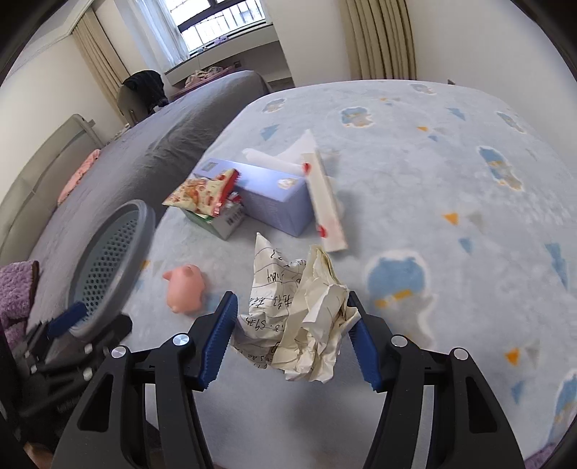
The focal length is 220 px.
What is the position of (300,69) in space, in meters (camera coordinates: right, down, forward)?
(0.093, -1.523, 1.466)

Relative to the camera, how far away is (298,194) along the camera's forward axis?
172 millimetres

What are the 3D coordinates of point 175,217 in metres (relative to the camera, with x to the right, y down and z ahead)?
(-0.159, -0.041, 0.276)

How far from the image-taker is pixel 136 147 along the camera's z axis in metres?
0.58

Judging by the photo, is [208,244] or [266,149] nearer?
[208,244]

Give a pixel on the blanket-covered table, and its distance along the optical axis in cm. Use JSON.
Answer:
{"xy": [433, 180], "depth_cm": 19.0}

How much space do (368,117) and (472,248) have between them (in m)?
0.26

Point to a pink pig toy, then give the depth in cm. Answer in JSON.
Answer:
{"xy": [184, 289], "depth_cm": 17.1}

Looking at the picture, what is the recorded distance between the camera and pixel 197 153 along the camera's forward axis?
0.61 meters

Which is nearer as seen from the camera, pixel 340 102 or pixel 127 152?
pixel 340 102

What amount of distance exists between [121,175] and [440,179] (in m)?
0.68

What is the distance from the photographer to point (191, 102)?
26.10 inches

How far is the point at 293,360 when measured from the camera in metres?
0.09

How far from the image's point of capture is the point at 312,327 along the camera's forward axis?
0.281 feet

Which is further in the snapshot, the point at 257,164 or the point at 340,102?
the point at 340,102

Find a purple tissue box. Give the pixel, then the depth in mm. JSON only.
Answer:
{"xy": [267, 191], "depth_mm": 176}

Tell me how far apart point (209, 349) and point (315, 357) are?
0.04 meters

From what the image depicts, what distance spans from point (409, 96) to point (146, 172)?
641mm

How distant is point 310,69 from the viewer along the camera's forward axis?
1448 millimetres

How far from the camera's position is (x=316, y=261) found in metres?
0.11
